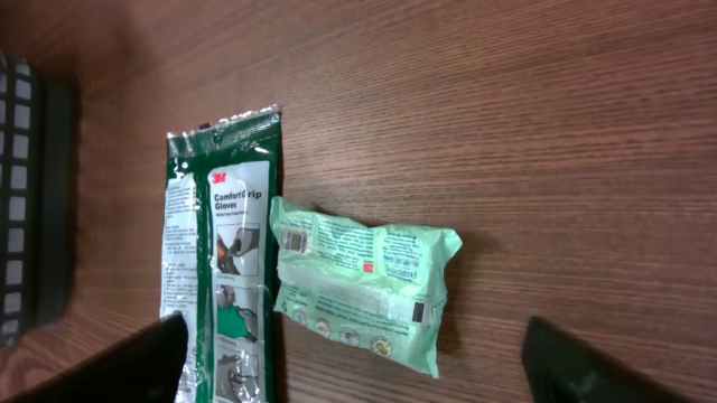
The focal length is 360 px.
Query: How far do the fingertips need to slide left or right to match up with the barcode near (295, 239)?
[A] 4 centimetres to the left
[B] 4 centimetres to the right
Result: [A]
Query: How far does the hand need to go straight ahead to be even with the barcode near (295, 239)?
[A] 13 centimetres
[B] 8 centimetres
[C] 22 centimetres
Result: [A]
Query: camera to the packet near (362, 291) distance pls
[A] 20 centimetres
[B] 34 centimetres
[C] 12 centimetres
[D] 7 centimetres
Result: [A]
